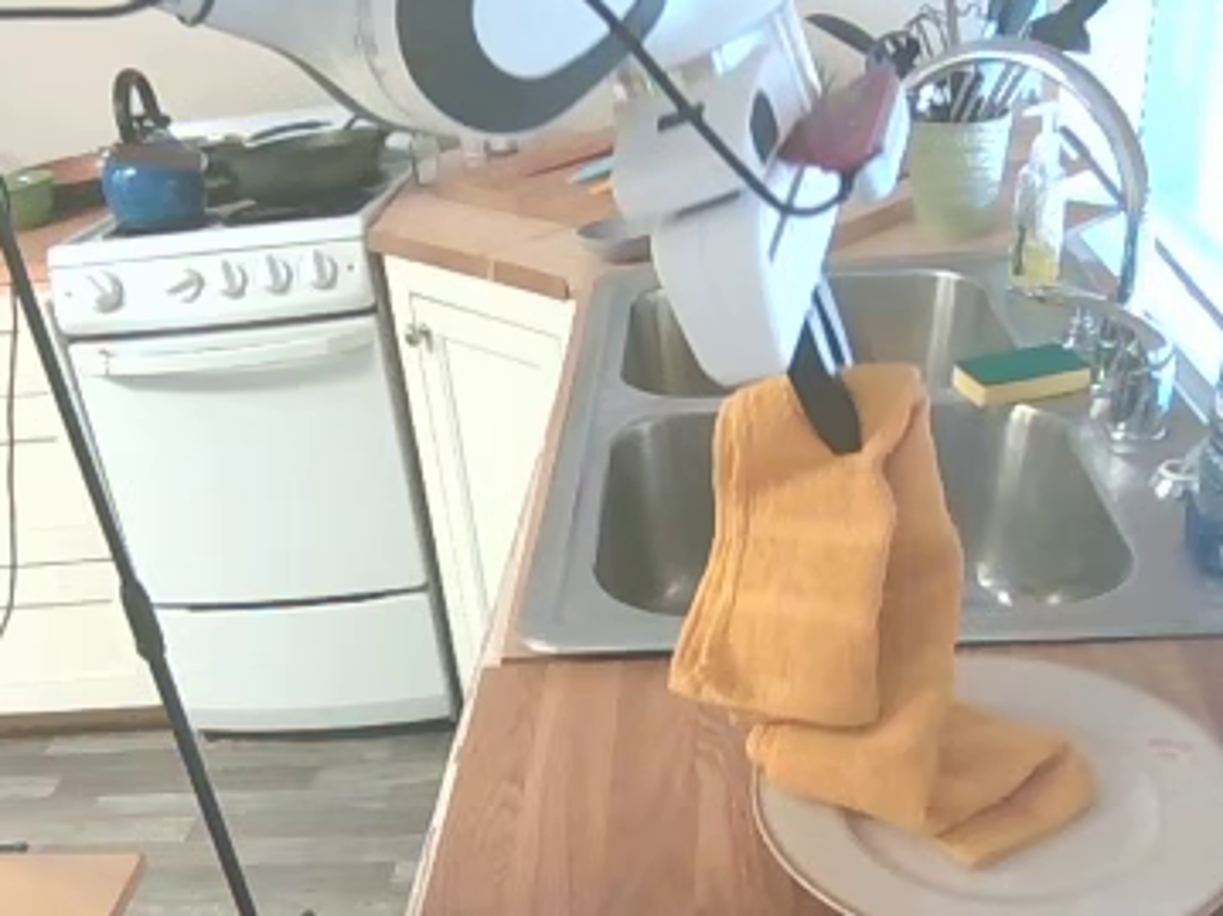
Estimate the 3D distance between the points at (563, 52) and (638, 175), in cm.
6.0
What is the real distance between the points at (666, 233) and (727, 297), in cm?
3.8
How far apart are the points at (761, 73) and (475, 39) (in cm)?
12.4
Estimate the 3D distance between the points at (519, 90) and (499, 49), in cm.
1.7
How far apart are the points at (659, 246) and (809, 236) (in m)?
0.10
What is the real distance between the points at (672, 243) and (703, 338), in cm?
4.2
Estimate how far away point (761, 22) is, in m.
0.55
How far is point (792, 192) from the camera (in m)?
0.61
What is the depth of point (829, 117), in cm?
67.8
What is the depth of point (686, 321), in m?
0.57
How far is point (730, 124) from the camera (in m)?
0.54
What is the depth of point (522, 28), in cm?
50.4
